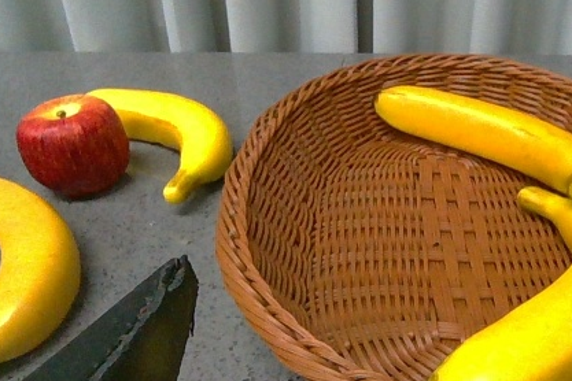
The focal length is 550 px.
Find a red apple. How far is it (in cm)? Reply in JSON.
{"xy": [73, 143], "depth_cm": 36.7}
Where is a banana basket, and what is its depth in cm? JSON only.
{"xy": [372, 244], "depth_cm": 33.1}
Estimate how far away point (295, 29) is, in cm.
67.9
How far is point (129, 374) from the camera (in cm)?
7.6
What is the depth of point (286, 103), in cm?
38.2
